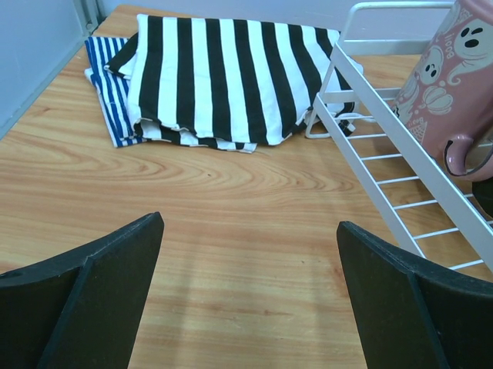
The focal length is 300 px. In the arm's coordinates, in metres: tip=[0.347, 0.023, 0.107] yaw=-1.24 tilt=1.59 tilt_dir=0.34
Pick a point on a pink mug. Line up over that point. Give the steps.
Pink mug: at (444, 103)
Where the gripper would land: (236, 295)
Offset right in the image ≈ 0.154 m
Offset up in the image ≈ 0.128 m
Image right, in the arm's axes = (cos(yaw), sin(yaw)) = (cos(-1.24), sin(-1.24)) = (0.325, -0.946)
Image up, in the arm's axes = (-sin(yaw), cos(yaw)) = (0.946, 0.325)
Move = offset right × image right + offset up × image up = 0.154 × (0.325, -0.946) + 0.128 × (0.946, 0.325) = (0.171, -0.104) m
New position = tip + move = (0.347, 0.023) + (0.171, -0.104) = (0.518, -0.081) m
Length of the move = √(0.171² + (-0.104)²) = 0.200 m
Lined up before the move (within 0.02 m)? 0.200 ≥ 0.02, so no
